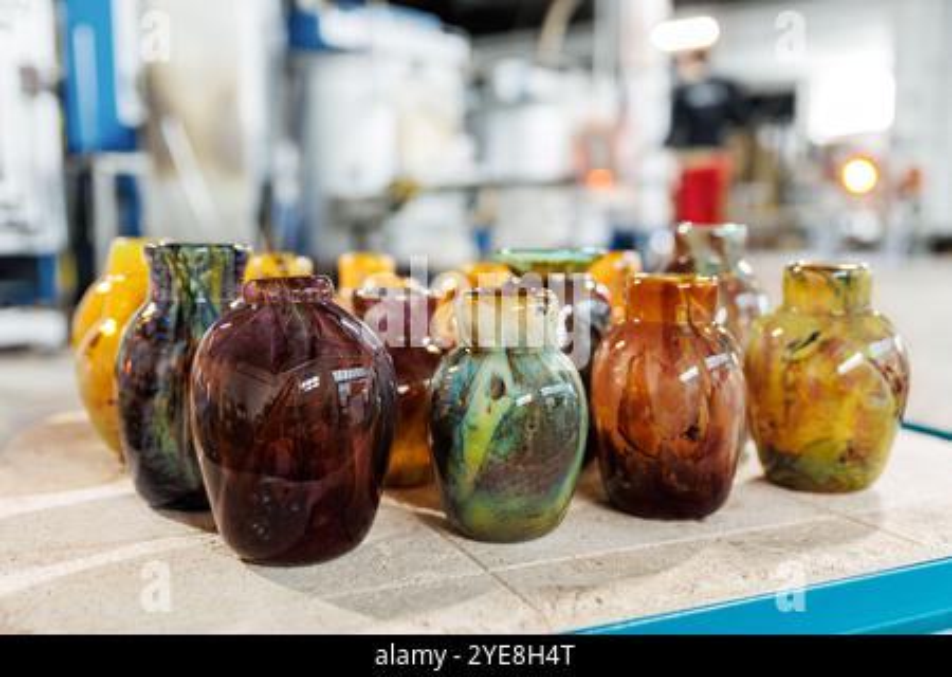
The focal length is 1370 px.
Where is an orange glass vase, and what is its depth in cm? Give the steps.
Location: (669, 400)
Edge pixels: (667, 517), (669, 276)
Span in the image = sqrt((669 - 667)**2 + (517 - 276)**2) = 241 px
True span ~ 12.1 cm
Distance = focal length * true span / span in the image = 1370 * 12.1 / 241 = 68.8 cm
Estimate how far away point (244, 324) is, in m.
0.628
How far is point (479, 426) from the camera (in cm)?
64.5
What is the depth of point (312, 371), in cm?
61.5
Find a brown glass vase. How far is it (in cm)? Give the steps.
Location: (293, 422)
Edge pixels: (288, 278), (297, 563)
Span in the image = sqrt((297 - 288)**2 + (563 - 278)**2) = 285 px
True span ~ 13.0 cm
Distance = focal length * true span / span in the image = 1370 * 13.0 / 285 = 62.5 cm
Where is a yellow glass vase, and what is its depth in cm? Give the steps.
Location: (826, 381)
Edge pixels: (824, 491), (828, 265)
Span in the image = sqrt((828 - 824)**2 + (491 - 265)**2) = 226 px
True span ~ 12.1 cm
Distance = focal length * true span / span in the image = 1370 * 12.1 / 226 = 73.3 cm
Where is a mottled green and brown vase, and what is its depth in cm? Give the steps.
Location: (170, 367)
Edge pixels: (149, 502), (191, 244)
Span in the image = sqrt((191 - 149)**2 + (502 - 244)**2) = 261 px
True span ~ 13.4 cm
Distance = focal length * true span / span in the image = 1370 * 13.4 / 261 = 70.3 cm
